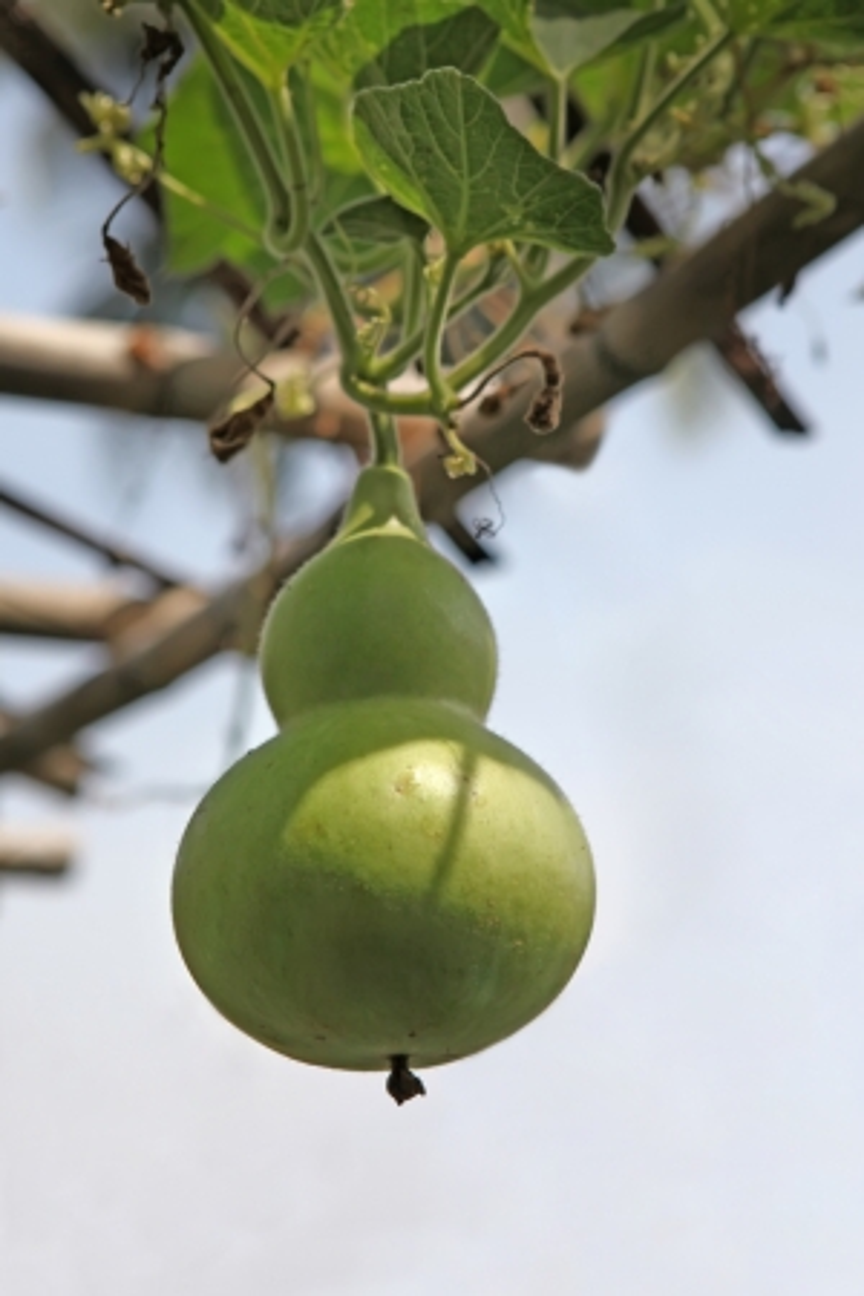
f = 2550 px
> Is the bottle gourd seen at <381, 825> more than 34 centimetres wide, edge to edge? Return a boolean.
false
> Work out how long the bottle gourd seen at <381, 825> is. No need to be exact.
23 centimetres
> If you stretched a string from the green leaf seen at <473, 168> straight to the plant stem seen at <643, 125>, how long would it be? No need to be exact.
17 centimetres
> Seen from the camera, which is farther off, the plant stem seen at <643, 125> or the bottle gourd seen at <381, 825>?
the plant stem
